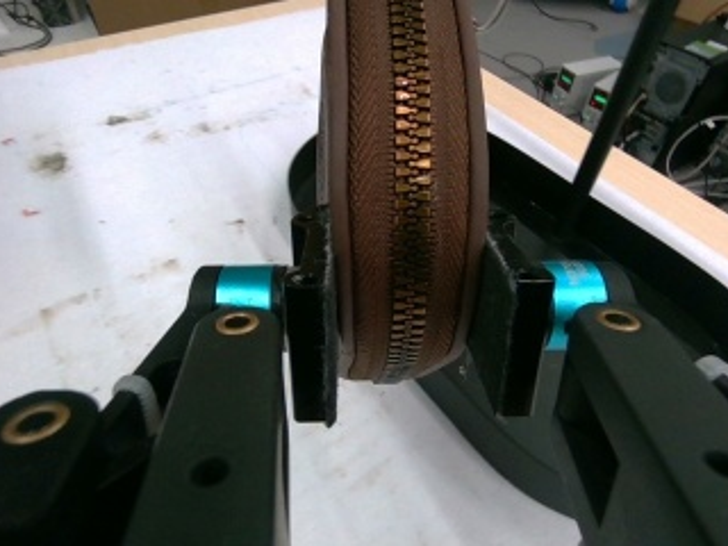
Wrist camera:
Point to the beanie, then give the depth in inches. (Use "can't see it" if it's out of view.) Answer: can't see it
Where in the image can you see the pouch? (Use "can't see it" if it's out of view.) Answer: (401, 171)
